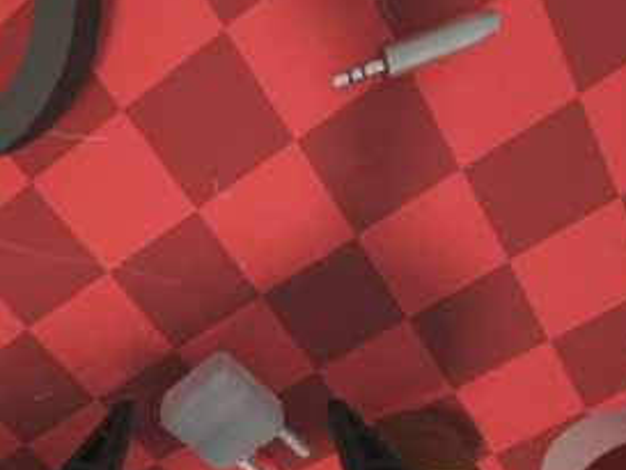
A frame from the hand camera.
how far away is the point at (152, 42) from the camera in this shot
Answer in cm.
12.8
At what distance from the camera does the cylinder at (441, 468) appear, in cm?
15.4
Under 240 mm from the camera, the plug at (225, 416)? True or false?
true
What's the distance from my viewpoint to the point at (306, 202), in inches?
5.9
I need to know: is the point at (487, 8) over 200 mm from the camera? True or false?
false
